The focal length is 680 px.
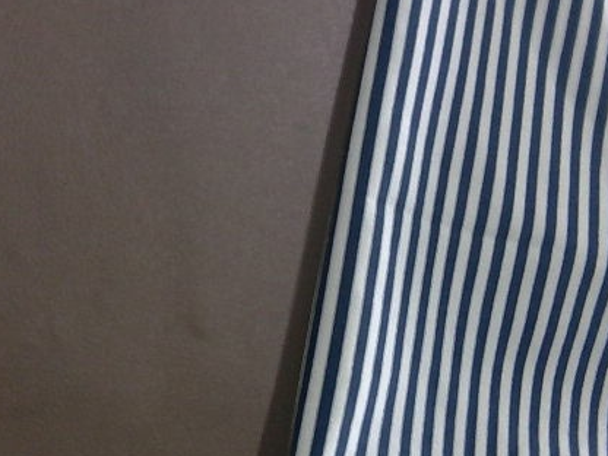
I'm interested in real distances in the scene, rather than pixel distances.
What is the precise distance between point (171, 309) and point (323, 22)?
0.08 metres

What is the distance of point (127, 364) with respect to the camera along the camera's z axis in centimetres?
14.8

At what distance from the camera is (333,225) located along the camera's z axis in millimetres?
170

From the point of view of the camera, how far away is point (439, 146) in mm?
183

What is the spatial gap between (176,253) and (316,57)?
0.201ft

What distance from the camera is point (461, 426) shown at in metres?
0.17

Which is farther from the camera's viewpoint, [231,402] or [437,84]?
[437,84]

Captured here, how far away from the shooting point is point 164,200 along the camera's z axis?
156 mm

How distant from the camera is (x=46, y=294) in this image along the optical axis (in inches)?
5.66

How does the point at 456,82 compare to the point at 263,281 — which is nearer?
the point at 263,281

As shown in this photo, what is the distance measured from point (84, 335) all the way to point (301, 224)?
58mm

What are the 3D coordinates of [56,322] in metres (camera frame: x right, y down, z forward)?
(-0.054, 0.020, 0.144)

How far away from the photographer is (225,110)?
0.16m

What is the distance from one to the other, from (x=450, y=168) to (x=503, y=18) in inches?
1.84

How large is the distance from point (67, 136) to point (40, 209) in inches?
0.69

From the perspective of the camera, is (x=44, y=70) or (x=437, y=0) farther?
(x=437, y=0)

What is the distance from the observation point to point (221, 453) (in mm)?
153

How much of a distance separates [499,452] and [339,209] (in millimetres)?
76

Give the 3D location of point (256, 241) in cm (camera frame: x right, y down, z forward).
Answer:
(-1.1, 0.3, 16.3)

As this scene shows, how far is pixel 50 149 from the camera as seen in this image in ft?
0.49

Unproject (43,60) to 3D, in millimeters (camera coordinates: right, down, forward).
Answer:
(-57, -37, 150)
